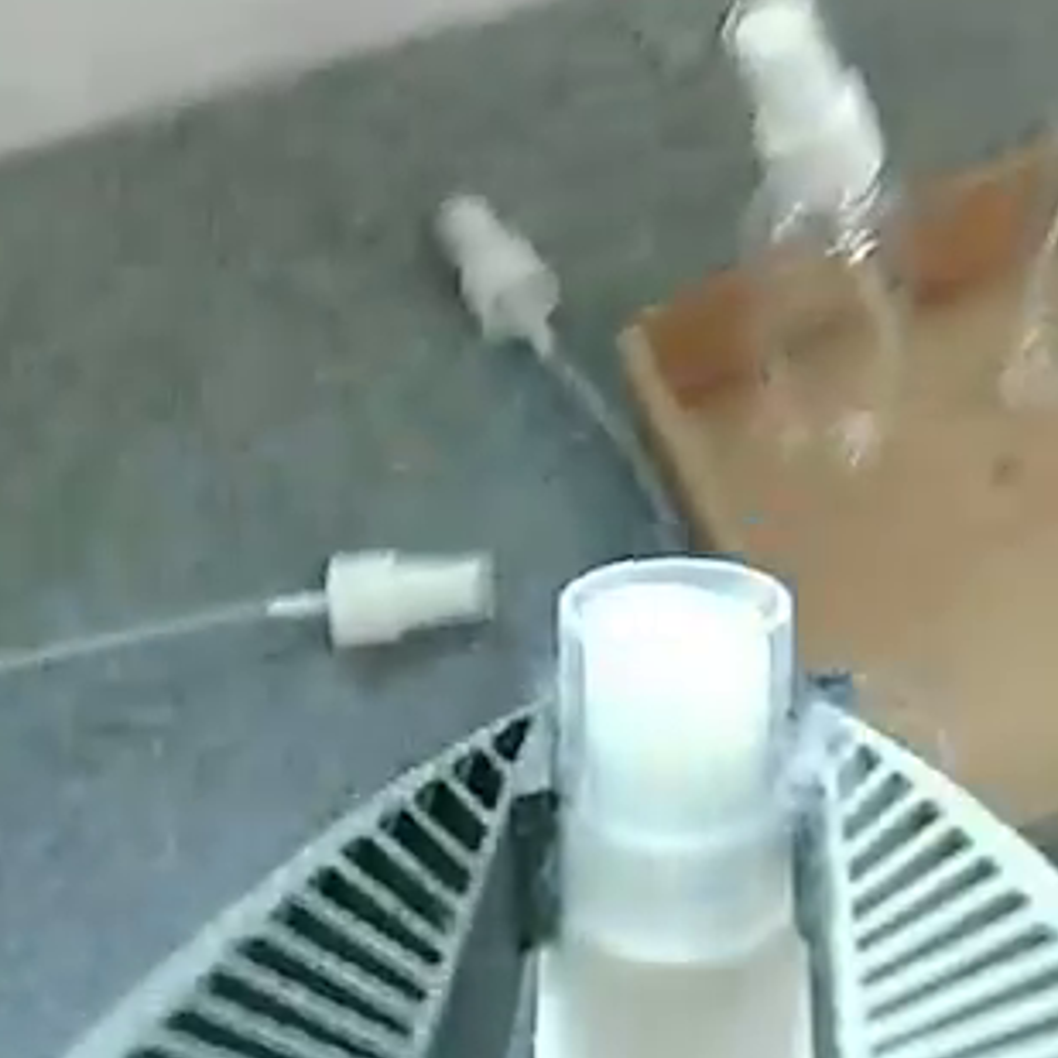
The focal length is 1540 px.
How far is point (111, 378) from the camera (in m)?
0.439
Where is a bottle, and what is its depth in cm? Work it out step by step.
Position in the image: (820, 265)
Edge pixels: (747, 233), (894, 217)
Apparent size = √((894 − 747)² + (233 − 217)²) = 148 px
Actual size ≈ 3.1 cm
Depth = focal length × actual size ÷ apparent size = 1540 × 3.1 ÷ 148 = 32.3 cm
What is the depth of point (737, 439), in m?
0.411
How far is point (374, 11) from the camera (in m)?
0.478
